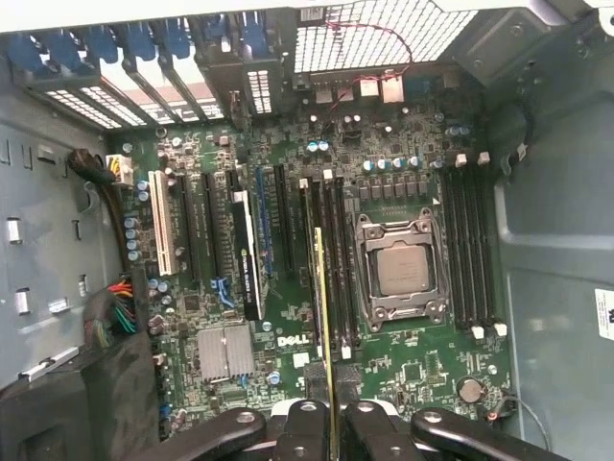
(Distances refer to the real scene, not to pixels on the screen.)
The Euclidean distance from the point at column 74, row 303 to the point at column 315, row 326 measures seven inches.
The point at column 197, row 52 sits eight inches from the camera.
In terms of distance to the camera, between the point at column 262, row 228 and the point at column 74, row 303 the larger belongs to the point at column 262, row 228.
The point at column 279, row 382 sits thirteen inches from the camera.
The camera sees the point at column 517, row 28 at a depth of nine inches.
